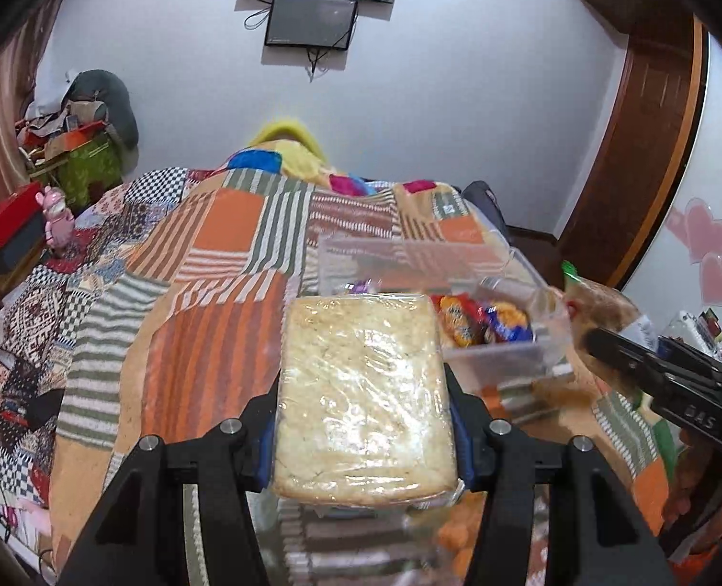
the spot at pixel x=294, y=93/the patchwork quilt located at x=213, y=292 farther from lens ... spot at pixel x=294, y=93
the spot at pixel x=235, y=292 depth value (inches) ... 13
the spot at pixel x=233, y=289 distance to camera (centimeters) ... 35
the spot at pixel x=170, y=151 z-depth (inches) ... 48
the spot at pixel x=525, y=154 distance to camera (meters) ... 1.56
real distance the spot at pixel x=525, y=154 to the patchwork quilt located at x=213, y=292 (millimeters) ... 1986
